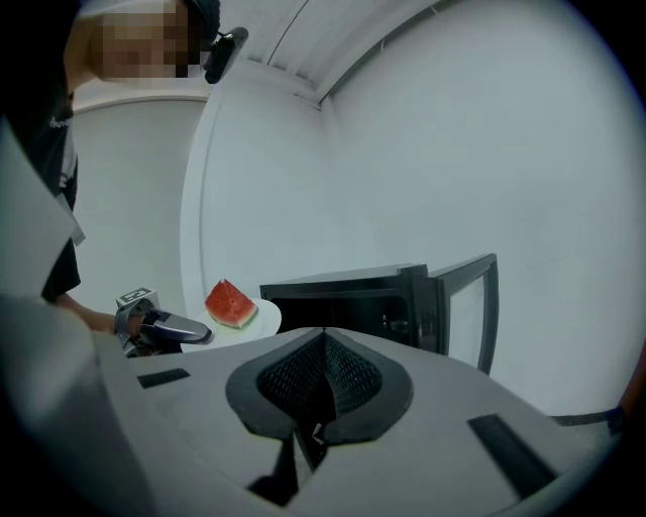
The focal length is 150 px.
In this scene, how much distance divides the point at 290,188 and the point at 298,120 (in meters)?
0.709

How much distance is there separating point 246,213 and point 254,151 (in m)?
0.433

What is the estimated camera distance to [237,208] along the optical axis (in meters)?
0.722

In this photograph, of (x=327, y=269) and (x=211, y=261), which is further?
(x=327, y=269)

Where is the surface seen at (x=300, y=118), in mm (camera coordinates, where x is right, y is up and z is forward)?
(-197, 1162, 1016)

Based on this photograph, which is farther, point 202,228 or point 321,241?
point 321,241

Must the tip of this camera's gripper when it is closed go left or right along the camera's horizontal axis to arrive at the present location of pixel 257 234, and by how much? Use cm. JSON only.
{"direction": "left", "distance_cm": 34.3}

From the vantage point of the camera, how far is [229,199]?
0.703 m

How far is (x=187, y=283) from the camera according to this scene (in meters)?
0.550

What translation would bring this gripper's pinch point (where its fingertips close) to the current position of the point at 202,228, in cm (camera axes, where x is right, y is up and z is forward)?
(-57.8, 18.8, 50.9)

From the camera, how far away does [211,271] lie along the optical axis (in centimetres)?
62.2

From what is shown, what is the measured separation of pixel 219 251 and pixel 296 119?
120.3 centimetres

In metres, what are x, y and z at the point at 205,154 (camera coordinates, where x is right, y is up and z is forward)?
(-0.667, 0.573, 0.634)

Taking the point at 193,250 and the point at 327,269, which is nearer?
the point at 193,250

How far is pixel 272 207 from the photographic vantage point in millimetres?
827

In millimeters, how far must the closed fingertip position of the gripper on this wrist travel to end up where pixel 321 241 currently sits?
884

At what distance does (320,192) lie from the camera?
3.371ft

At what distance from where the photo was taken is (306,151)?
1010 millimetres

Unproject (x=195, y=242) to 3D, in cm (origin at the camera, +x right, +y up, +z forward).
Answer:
(-60.4, 6.5, 59.2)

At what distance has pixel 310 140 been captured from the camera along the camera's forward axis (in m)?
1.033

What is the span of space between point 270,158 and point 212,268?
74.7 centimetres

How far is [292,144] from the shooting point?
0.955 metres

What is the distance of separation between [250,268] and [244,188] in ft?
1.457

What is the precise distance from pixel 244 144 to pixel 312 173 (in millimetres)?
492
